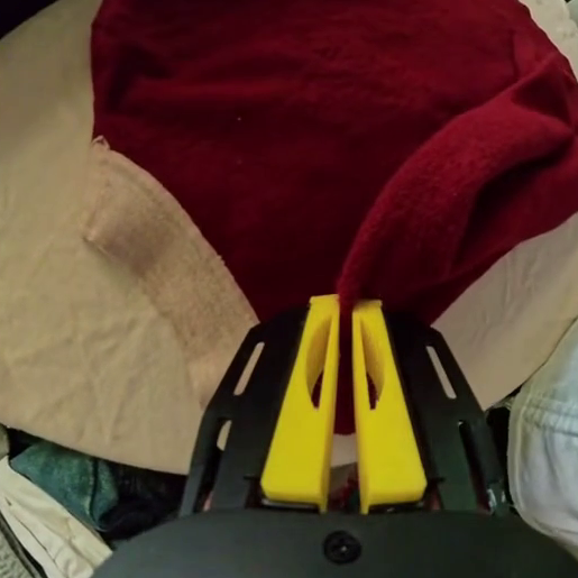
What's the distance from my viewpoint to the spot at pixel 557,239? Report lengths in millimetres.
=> 309 mm
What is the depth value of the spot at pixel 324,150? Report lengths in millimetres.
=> 247 mm
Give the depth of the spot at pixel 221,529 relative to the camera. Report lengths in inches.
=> 1.9 in
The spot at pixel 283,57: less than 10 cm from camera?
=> no
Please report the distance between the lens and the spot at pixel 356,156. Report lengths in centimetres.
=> 25.1 cm
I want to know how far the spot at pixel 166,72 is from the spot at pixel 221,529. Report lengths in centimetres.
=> 30.3 cm
